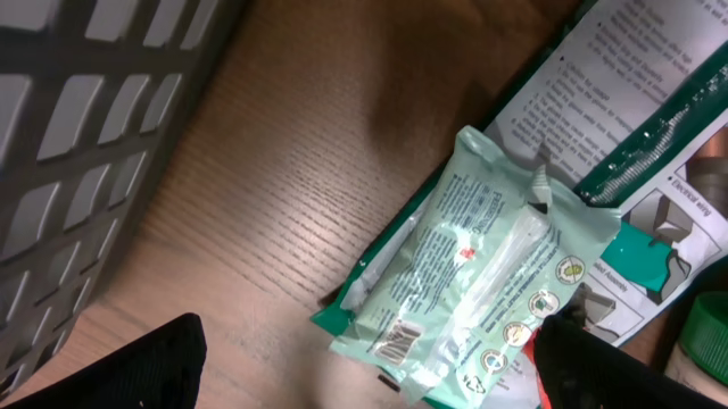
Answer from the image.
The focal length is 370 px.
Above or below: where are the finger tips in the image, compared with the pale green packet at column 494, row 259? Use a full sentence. The finger tips appear below the pale green packet at column 494, row 259 in the image.
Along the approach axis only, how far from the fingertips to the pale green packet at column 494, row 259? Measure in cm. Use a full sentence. Counting only the direction the gripper points, the pale green packet at column 494, row 259 is ahead of the jaw tips by 6.5 centimeters.
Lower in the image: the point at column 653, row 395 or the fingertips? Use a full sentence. In the image, the point at column 653, row 395 appears lower than the fingertips.
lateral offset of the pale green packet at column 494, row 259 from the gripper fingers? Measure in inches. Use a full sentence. To line the gripper up with the pale green packet at column 494, row 259, it needs to move 2.2 inches to the right.
